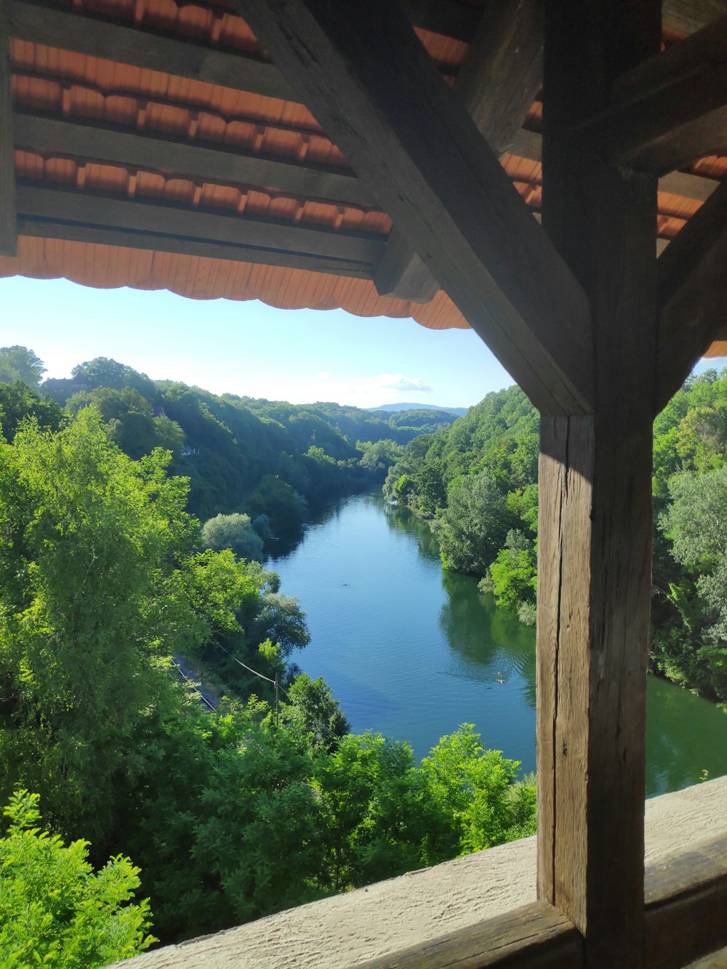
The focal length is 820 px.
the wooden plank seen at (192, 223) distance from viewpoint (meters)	2.466
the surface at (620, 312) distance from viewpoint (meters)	2.112
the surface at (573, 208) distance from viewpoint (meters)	2.133
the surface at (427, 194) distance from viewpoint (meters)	2.037
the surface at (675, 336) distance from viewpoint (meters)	2.140
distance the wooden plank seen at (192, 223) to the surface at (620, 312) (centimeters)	127.2
